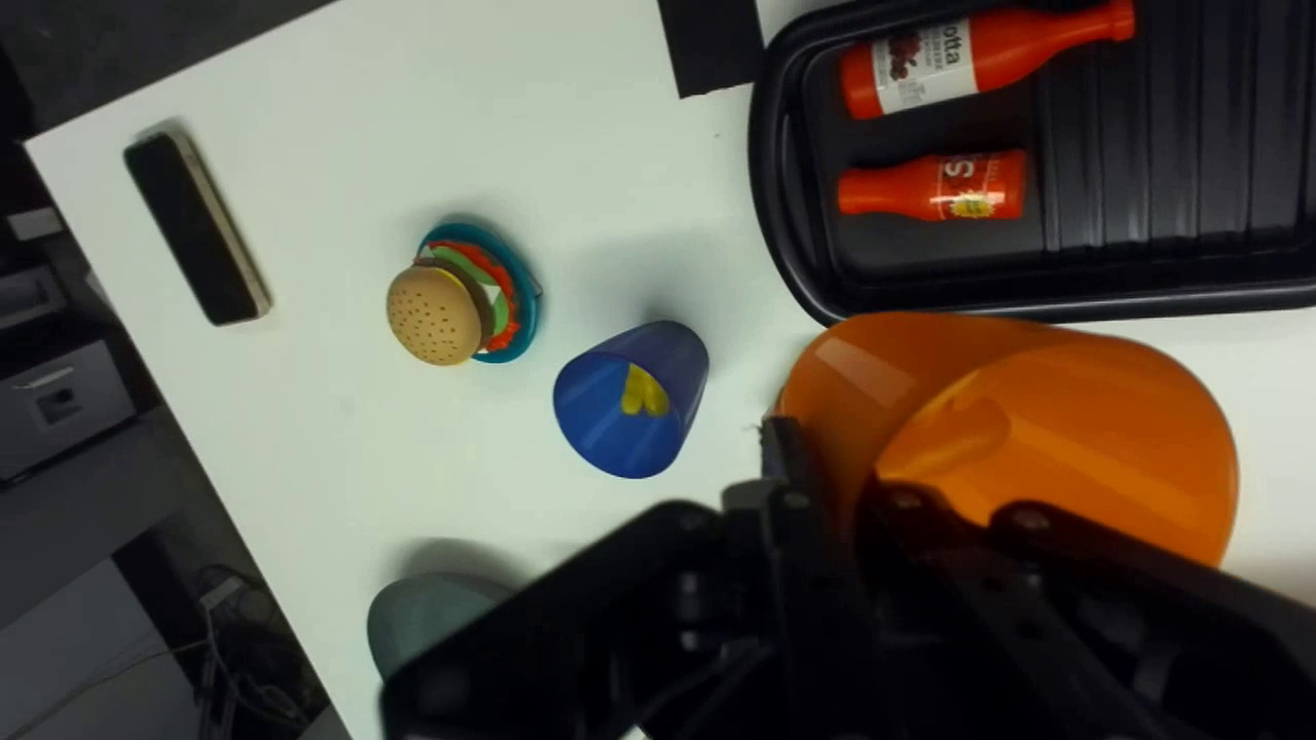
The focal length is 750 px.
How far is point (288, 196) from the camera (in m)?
0.538
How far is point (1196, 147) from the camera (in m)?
0.312
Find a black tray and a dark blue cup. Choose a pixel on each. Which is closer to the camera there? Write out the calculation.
Black tray: at (1158, 121), depth ≈ 31.3 cm
Dark blue cup: at (628, 443), depth ≈ 43.9 cm
Compare the depths: 31.3 < 43.9
Answer: black tray
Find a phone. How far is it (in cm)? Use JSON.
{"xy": [167, 171], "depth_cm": 55.8}
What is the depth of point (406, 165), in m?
0.484
